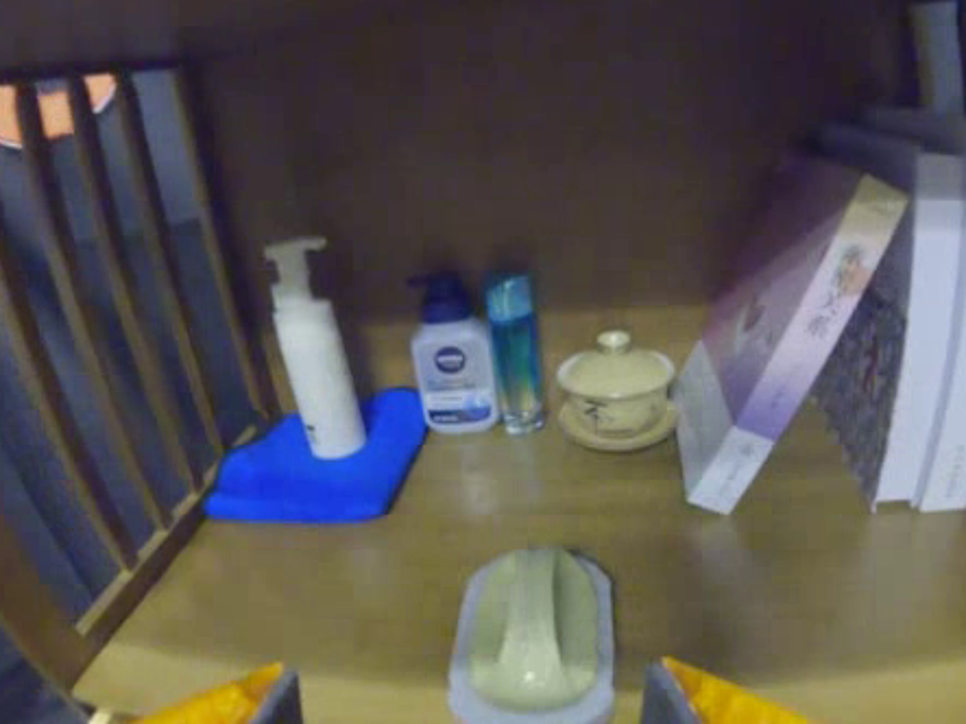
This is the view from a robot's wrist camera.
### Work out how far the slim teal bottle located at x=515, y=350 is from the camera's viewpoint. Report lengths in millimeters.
Approximately 507 mm.

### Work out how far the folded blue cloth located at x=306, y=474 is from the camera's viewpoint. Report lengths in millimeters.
Approximately 481 mm.

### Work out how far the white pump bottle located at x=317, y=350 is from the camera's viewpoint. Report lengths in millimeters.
Approximately 485 mm.

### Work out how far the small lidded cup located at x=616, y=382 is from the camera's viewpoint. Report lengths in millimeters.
Approximately 469 mm.

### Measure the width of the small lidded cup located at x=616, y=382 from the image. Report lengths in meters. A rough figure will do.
0.08 m or so.

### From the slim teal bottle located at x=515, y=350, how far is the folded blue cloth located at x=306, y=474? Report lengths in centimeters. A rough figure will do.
Around 18 cm.

